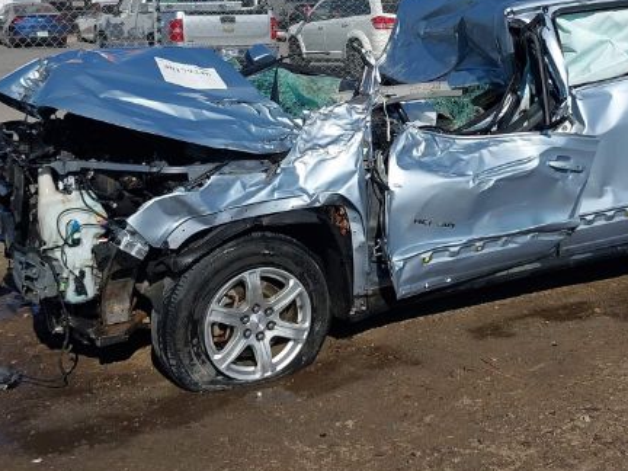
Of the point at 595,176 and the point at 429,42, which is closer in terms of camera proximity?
the point at 595,176

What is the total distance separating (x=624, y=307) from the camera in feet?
18.8

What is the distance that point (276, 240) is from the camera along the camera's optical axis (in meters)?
4.60

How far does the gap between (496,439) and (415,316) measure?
1634mm

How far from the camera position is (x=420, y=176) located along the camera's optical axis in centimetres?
478

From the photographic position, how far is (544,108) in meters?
5.25

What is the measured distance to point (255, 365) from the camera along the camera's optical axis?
4734 mm

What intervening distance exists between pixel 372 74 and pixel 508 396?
1744mm

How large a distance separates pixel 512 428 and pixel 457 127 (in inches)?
74.7

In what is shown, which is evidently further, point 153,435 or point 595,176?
point 595,176

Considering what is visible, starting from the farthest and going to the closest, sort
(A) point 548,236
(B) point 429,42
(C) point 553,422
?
1. (B) point 429,42
2. (A) point 548,236
3. (C) point 553,422

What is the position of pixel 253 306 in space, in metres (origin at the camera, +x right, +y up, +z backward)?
(-0.28, -0.33, -4.65)

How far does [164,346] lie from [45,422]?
0.62 m

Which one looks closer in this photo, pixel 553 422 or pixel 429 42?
pixel 553 422

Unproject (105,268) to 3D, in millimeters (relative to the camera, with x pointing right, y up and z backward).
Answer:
(-921, -142, -4481)

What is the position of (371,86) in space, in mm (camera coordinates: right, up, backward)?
(291, 755, -4952)

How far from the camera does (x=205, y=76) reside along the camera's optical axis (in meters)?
4.89

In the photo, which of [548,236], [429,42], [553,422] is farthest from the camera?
[429,42]

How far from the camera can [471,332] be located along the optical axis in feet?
17.7

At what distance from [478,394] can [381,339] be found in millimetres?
887

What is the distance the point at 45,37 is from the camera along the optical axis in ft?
46.4

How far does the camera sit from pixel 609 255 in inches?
215

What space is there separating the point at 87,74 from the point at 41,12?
10.3 m
